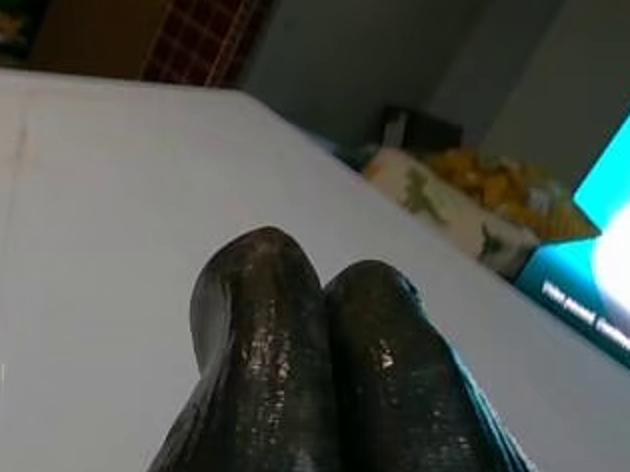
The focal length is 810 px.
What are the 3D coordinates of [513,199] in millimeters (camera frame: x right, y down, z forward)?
(313, -58, 1303)

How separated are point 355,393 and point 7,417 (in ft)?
0.75

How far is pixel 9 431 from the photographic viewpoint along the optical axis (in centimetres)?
26.0

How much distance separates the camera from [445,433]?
0.07m

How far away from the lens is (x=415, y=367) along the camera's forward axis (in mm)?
72

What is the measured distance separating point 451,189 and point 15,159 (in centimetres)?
89.5

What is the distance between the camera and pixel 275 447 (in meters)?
0.06

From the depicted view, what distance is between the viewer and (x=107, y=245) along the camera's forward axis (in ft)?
1.33

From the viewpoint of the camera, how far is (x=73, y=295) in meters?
0.35

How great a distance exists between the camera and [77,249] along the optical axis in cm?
38.6

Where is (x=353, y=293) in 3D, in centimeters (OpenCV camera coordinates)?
(0.4, 0.6, 8.7)

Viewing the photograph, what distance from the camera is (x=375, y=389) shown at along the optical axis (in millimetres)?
70

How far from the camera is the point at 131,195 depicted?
0.47m

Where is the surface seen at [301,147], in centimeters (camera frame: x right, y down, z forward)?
(-1.4, -8.1, 74.3)

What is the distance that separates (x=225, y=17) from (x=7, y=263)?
3.337 ft
